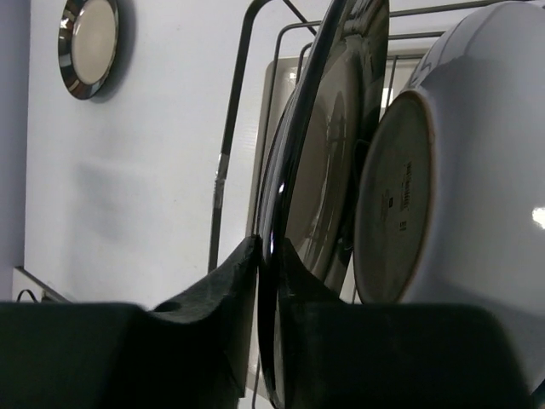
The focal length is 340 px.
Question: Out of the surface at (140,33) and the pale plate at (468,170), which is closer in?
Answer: pale plate at (468,170)

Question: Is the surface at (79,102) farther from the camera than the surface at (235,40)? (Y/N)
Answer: Y

